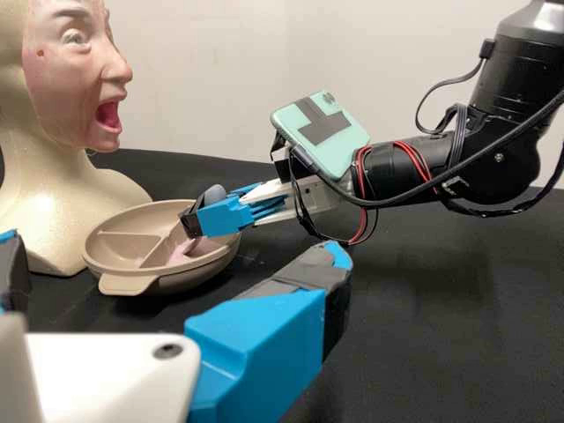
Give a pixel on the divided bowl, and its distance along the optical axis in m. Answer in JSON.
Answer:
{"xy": [115, 256], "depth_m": 0.431}

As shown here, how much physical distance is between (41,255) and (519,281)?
0.51 meters

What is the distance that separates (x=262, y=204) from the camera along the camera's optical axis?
382 millimetres

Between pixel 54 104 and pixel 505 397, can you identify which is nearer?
pixel 505 397

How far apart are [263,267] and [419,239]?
0.20 metres

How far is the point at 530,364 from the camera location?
0.31 meters

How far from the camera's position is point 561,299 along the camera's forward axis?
382 mm

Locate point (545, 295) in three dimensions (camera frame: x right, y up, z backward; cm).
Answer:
(26.2, -8.3, -38.7)

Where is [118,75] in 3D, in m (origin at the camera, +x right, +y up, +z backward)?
(-0.178, 0.149, -0.422)

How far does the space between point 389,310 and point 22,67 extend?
1.435ft

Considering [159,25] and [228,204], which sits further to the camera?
[159,25]

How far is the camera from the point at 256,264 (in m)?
0.44

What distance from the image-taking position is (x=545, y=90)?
0.27 m

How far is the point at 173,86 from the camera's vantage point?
0.79 meters

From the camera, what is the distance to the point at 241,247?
0.48 metres

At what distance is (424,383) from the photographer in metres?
0.30

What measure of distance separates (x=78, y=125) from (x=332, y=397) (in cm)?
37.8

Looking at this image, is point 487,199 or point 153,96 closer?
point 487,199
